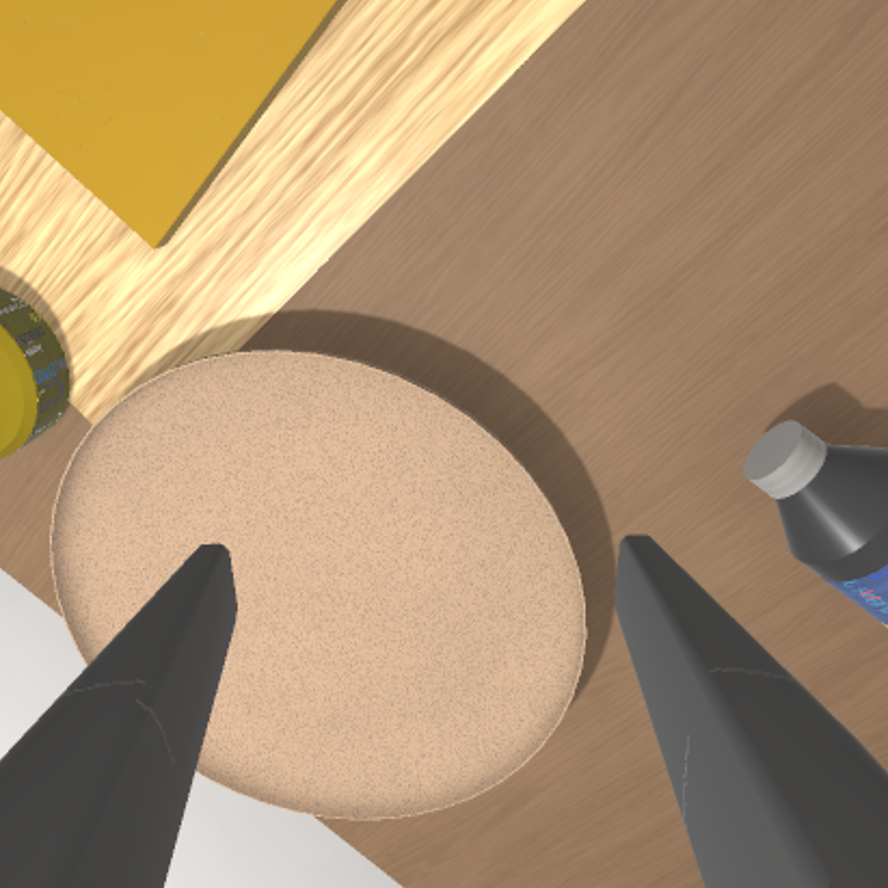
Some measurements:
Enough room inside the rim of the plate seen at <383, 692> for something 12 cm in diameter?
yes
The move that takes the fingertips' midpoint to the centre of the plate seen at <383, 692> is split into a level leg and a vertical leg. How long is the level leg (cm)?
20 cm
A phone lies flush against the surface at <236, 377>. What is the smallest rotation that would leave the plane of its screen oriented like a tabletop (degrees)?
28°
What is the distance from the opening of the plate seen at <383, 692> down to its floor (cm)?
3 cm
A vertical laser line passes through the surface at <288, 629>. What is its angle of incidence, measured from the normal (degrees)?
0°
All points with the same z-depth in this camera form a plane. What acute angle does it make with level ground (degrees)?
25°
